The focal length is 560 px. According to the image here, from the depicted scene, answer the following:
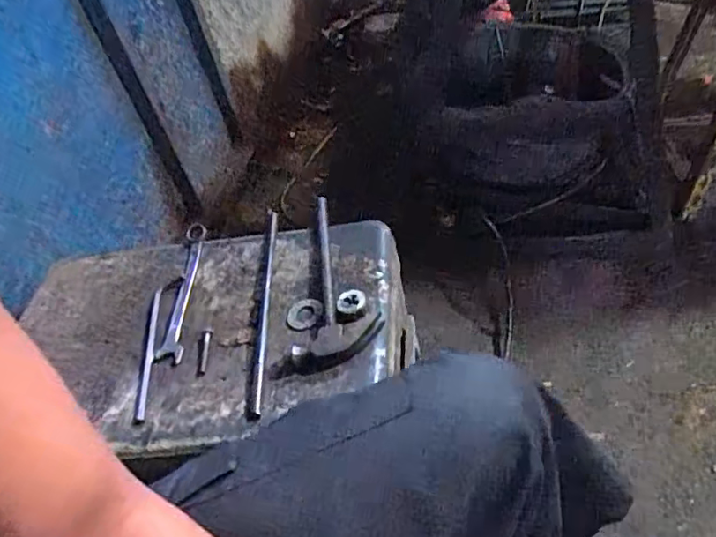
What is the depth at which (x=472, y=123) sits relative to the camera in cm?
119.2

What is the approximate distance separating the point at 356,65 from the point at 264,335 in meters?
1.688

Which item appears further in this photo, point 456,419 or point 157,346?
point 157,346

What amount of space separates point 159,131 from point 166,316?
0.677 metres

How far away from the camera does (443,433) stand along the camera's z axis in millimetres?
413

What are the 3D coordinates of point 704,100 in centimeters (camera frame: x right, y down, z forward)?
(98.6, -47.6, 148.3)

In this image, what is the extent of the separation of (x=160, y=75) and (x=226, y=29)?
40.2 cm

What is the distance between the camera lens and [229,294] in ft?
2.439

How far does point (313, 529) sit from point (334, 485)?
0.104ft

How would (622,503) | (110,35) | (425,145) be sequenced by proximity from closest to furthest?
(622,503)
(110,35)
(425,145)

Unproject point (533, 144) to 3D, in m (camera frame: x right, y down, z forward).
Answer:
(0.382, -0.270, 1.175)

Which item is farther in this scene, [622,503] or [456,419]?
[622,503]

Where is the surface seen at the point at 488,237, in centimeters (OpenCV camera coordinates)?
(29.9, -7.1, 125.9)

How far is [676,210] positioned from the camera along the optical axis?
3.617 feet

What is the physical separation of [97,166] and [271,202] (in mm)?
538

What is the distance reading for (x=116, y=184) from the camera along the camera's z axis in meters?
1.138

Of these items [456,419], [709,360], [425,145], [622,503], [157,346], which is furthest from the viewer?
[425,145]

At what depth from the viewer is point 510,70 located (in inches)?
65.75

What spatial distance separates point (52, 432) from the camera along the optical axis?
29.4 centimetres

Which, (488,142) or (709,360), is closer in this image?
(709,360)

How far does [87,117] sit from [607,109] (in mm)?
974

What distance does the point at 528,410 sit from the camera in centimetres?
41.8

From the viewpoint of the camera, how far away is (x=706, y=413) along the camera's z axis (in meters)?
0.872
